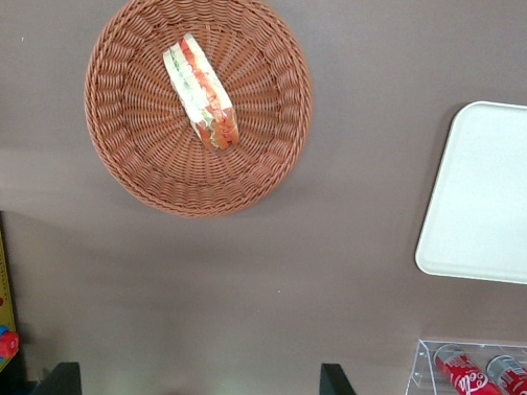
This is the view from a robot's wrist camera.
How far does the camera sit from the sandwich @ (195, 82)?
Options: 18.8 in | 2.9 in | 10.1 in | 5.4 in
18.8 in
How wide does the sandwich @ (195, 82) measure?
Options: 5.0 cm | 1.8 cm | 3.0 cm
5.0 cm
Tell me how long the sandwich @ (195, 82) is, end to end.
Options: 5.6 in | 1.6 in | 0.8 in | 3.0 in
5.6 in
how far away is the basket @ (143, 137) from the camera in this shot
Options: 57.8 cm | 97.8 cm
57.8 cm
